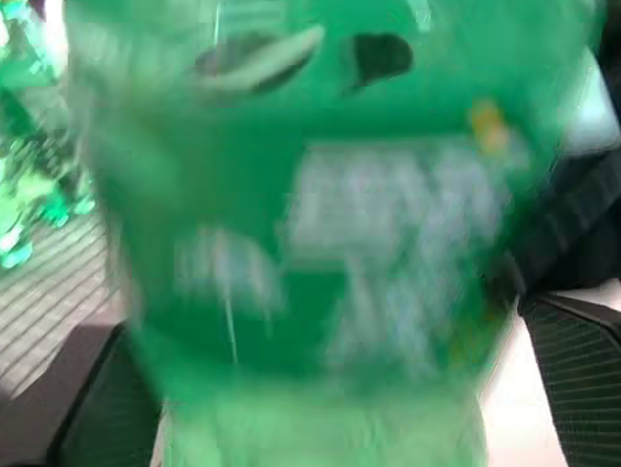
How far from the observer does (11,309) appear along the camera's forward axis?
0.297m

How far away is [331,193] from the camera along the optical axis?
68 millimetres

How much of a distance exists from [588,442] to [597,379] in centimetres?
1.1

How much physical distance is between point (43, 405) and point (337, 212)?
44 millimetres

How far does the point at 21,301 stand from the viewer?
0.995 ft

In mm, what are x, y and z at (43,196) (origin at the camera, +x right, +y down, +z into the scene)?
(-183, -25, 356)

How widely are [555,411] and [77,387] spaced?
0.076m

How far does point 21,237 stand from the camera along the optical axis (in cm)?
32.6

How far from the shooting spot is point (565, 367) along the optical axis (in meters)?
0.084

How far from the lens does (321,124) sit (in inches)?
2.54

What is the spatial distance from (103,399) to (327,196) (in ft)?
0.130

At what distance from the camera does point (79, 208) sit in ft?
1.251

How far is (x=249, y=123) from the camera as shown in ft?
0.206

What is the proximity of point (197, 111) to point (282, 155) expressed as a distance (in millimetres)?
11

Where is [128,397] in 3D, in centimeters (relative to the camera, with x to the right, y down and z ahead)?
(-2.7, 2.4, 7.5)

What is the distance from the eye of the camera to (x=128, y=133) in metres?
0.067

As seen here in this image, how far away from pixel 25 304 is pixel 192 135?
287mm

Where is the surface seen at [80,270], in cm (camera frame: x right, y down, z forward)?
(-14.7, 2.4, 33.1)
